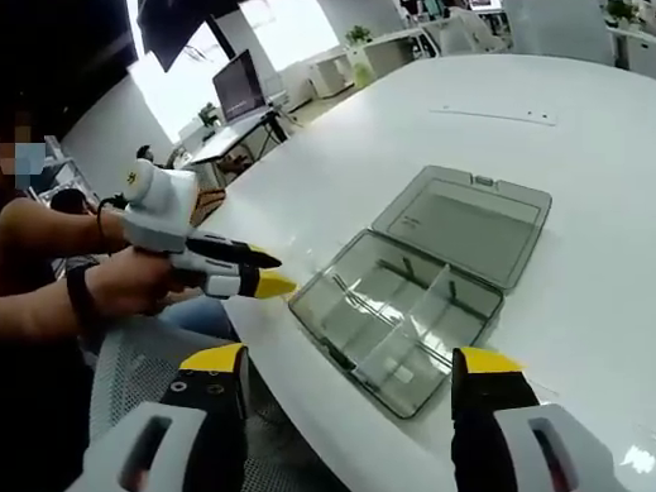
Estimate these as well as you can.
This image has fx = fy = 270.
The distance from the camera to the spot at pixel (325, 426) is 198 mm.
The distance from the camera to the spot at pixel (330, 61) is 3821 mm.
The distance from the camera to the spot at pixel (426, 110) is 535 mm.
The distance from the camera to the spot at pixel (119, 154) is 3019 mm.
The distance from the camera to the spot at pixel (458, 192) is 276 mm.
The distance from the camera to the spot at pixel (498, 182) is 233 mm.
The distance separating the spot at pixel (426, 110) and the spot at pixel (119, 154) is roughly 4417 mm.
The picture puts the spot at pixel (497, 99) at a depth of 437 mm.
